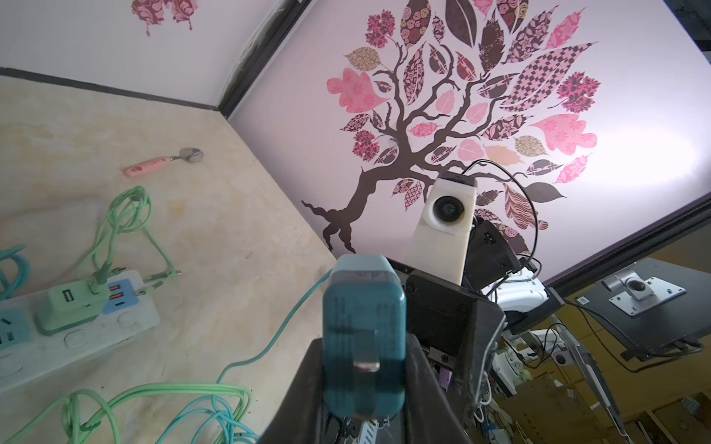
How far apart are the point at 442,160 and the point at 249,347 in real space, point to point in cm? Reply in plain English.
Going straight from the point at 442,160 to the point at 249,347 covers 63.9 cm.

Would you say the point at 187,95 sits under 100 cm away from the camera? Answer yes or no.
Yes

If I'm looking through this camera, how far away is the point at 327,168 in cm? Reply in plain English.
Measured from the camera, the point at 327,168 is 82.4 cm away.

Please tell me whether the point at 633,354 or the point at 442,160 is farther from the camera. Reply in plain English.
Between the point at 633,354 and the point at 442,160, the one lying at greater depth is the point at 442,160.

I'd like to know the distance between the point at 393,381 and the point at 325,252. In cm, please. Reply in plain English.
Measured point to point, the point at 393,381 and the point at 325,252 are 70.7 cm apart.

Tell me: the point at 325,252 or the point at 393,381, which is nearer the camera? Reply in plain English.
Comparing how far the point at 325,252 and the point at 393,381 are from the camera, the nearer is the point at 393,381.

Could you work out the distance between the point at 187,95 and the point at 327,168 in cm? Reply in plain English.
The distance separating the point at 187,95 and the point at 327,168 is roughly 43.7 cm.

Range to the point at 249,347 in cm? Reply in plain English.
From the look of it, the point at 249,347 is 41.5 cm from the camera.

